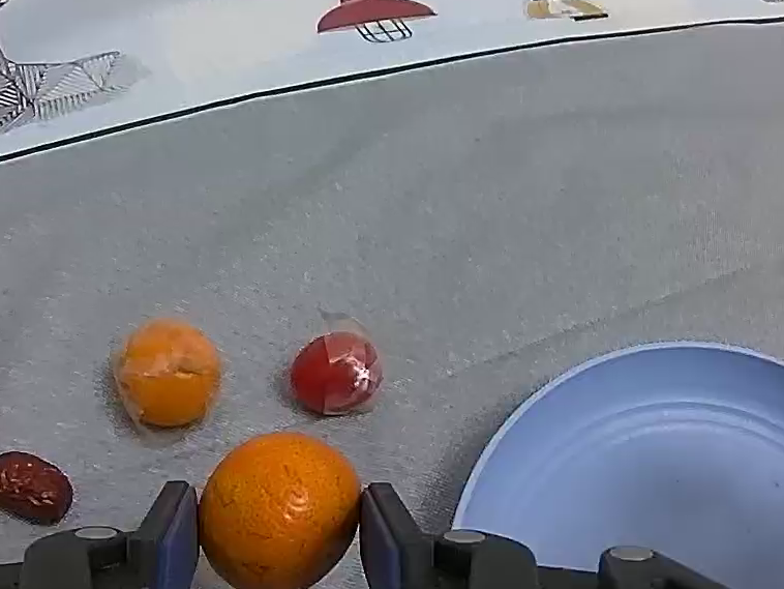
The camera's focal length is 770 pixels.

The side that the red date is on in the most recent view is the left.
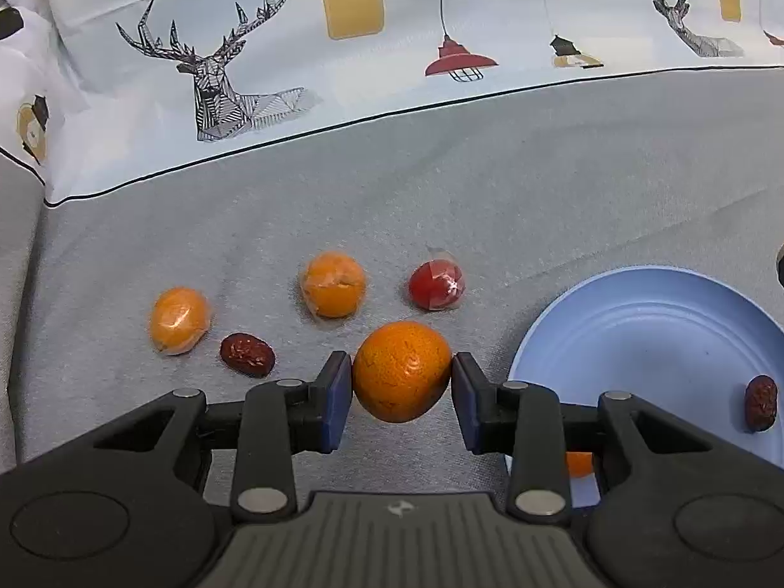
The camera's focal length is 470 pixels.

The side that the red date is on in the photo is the left.
